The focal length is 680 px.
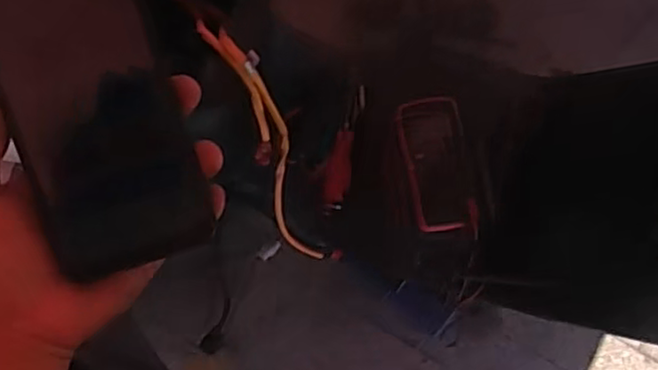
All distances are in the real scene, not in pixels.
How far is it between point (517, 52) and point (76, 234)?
1134 millimetres

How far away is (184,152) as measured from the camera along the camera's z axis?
1.092 ft

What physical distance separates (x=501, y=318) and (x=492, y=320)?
0.057ft

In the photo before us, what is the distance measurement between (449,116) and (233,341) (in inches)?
19.44

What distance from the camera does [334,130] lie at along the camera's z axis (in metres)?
0.969

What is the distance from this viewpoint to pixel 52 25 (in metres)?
0.309

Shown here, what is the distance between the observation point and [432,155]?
96.4 centimetres

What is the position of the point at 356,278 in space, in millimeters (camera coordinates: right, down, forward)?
(45, 158, 1140)

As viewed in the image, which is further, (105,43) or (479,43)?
(479,43)

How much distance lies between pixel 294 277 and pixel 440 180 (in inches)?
12.05

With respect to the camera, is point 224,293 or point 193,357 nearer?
point 193,357

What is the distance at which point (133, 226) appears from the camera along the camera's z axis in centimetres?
33.1

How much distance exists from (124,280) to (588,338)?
3.505ft

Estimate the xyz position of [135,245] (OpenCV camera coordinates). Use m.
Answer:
(-0.095, 0.030, 0.332)

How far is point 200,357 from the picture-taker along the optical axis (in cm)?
106.2

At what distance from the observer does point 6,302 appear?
1.028 ft

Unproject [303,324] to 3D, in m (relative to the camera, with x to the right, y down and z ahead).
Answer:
(-0.043, 0.234, 1.135)

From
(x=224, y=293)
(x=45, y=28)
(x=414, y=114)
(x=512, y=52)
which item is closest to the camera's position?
(x=45, y=28)

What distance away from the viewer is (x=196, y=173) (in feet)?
1.097

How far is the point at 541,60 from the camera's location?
4.289ft

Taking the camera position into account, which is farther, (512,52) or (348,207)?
(512,52)

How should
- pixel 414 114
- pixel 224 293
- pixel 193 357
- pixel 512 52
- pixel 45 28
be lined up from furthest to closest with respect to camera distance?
pixel 512 52 → pixel 224 293 → pixel 193 357 → pixel 414 114 → pixel 45 28

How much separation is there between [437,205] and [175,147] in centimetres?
67.3
